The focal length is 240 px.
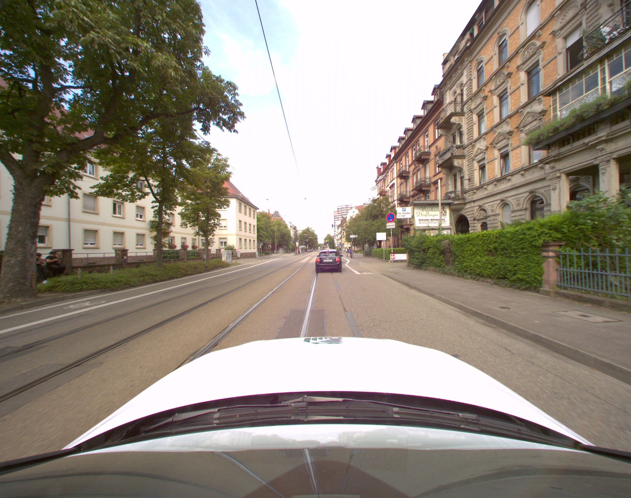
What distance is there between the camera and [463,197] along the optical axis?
64.8ft

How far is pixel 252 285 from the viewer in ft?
33.9

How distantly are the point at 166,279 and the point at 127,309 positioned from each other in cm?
742

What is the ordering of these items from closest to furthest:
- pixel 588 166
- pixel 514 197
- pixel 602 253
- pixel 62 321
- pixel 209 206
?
pixel 62 321 < pixel 602 253 < pixel 588 166 < pixel 514 197 < pixel 209 206

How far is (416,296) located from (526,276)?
3198mm

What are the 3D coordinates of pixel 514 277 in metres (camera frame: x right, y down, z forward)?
(6.24, 0.95, 7.59)

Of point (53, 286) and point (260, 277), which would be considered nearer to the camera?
point (53, 286)

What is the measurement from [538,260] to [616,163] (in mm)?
5834

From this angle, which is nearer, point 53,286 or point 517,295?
point 517,295

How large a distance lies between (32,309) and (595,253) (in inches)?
597

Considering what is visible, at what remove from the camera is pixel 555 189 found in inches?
407

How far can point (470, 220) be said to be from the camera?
1926cm

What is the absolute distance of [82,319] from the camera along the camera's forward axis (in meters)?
5.47

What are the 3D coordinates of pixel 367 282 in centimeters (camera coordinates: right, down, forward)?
(223, 159, 1100)

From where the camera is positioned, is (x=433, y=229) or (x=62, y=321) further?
(x=433, y=229)

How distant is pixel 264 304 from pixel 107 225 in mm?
23772

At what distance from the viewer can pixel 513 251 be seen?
24.7ft

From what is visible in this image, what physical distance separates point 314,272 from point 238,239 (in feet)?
88.5

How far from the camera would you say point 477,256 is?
9.29 m

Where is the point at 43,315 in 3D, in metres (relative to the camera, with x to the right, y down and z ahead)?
(-7.09, 1.73, 6.04)

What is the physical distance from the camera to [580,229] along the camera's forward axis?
627 cm

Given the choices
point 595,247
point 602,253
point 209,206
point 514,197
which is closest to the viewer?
point 595,247

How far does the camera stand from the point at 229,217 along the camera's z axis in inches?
1493
